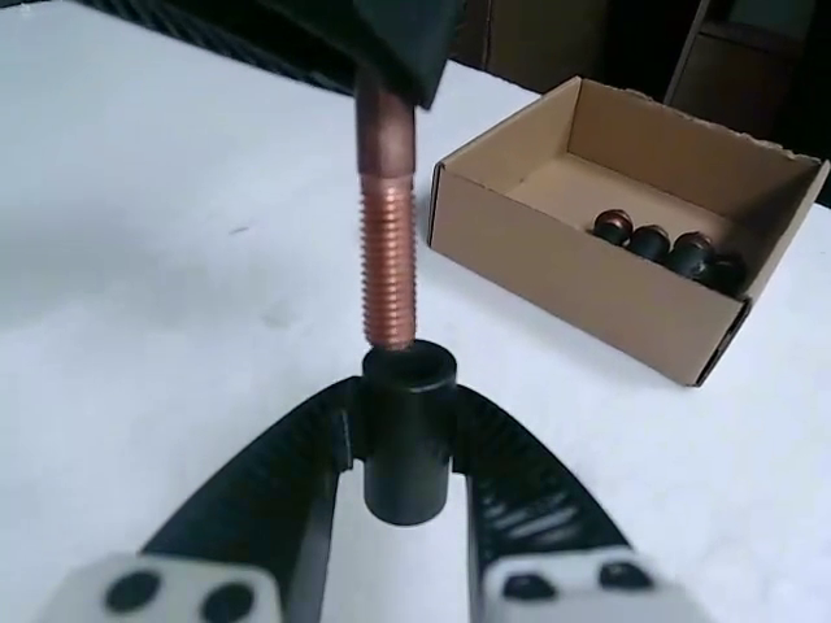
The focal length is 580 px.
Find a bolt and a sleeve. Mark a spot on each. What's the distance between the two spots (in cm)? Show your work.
Bolt: pixel (388, 258), depth ≈ 10.8 cm
Sleeve: pixel (409, 415), depth ≈ 12.3 cm
Gap across the image ≈ 3.2 cm
Depth gap = 12.3 − 10.8 = 1.5 cm
Total distance = √(gap across the image² + depth gap²) = √(3.2² + 1.5²) = 3.5 cm
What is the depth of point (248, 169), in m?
0.37
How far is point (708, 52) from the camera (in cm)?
102.8
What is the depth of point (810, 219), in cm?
38.5
